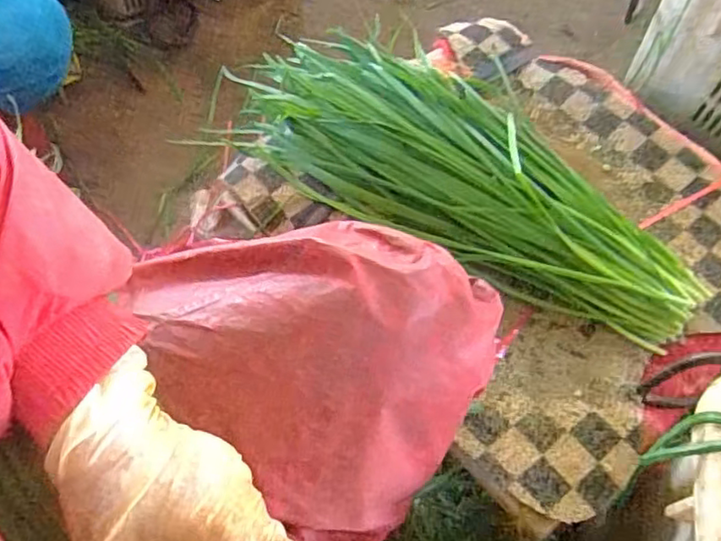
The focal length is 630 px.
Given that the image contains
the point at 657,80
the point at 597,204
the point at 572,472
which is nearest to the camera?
the point at 572,472

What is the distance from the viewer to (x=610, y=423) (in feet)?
1.622

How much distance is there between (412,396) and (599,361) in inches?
9.86

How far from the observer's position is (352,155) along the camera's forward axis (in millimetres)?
583

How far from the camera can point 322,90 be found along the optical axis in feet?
2.015

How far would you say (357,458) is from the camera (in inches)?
13.33

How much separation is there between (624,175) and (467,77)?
0.614 ft

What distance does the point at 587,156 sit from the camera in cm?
63.8

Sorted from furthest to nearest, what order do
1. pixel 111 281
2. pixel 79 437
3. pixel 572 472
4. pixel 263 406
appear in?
1. pixel 572 472
2. pixel 263 406
3. pixel 111 281
4. pixel 79 437

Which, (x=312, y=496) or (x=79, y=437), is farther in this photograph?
(x=312, y=496)

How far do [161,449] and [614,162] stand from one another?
1.742 feet

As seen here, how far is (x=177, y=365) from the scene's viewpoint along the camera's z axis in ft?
1.123

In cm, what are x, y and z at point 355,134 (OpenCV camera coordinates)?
(-0.5, -12.7, 58.9)

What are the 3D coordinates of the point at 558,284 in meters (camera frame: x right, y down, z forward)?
(0.165, 0.012, 0.533)

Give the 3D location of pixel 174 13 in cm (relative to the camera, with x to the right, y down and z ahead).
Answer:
(-32.8, -45.4, 109.6)

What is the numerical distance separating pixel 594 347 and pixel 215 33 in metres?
0.866

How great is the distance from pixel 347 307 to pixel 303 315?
0.080 ft

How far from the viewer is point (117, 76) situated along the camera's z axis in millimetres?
1049

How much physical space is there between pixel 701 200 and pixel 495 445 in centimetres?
31.9

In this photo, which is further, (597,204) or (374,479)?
(597,204)

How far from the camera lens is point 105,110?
99.4 cm

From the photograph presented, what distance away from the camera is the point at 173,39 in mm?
1079

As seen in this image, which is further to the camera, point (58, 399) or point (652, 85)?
point (652, 85)
